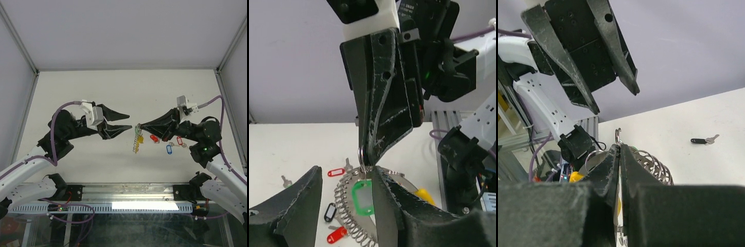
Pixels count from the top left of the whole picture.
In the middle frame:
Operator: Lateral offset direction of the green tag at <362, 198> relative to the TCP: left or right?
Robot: right
